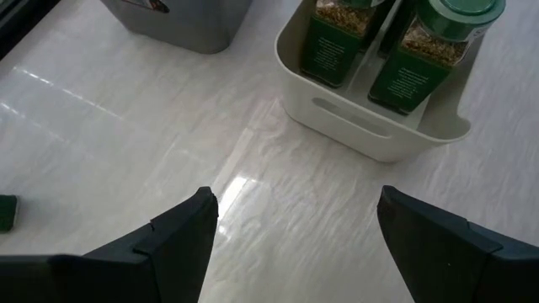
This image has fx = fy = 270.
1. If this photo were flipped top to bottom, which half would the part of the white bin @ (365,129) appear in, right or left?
right
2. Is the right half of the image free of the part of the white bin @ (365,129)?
no
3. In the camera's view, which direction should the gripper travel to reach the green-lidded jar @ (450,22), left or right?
right
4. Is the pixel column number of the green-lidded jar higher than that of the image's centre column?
yes
